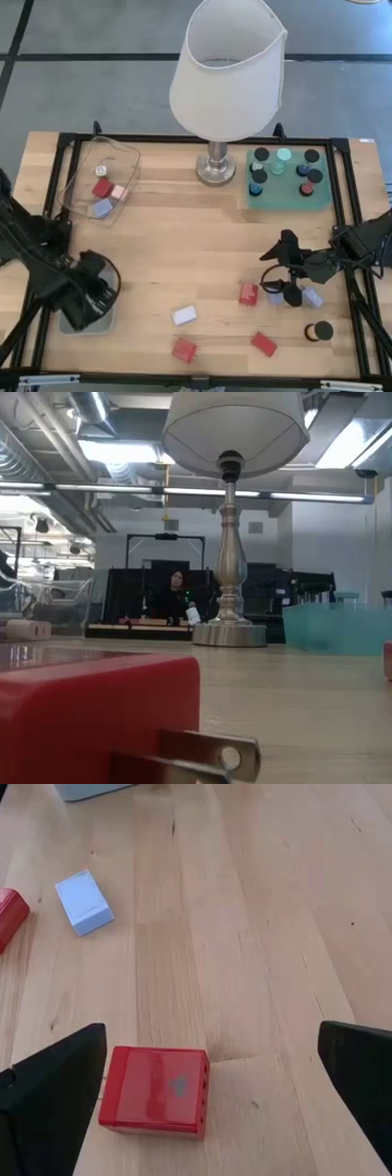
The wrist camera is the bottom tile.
> If the end effector wanted to touch the red block at (153,1091), how should it shift along each of its own axes?
[A] left 2.8 cm, up 6.9 cm, forward 6.2 cm
[B] right 2.8 cm, down 6.9 cm, forward 6.2 cm
[C] left 2.8 cm, down 6.9 cm, forward 6.2 cm
[D] right 2.8 cm, up 6.9 cm, forward 6.2 cm
C
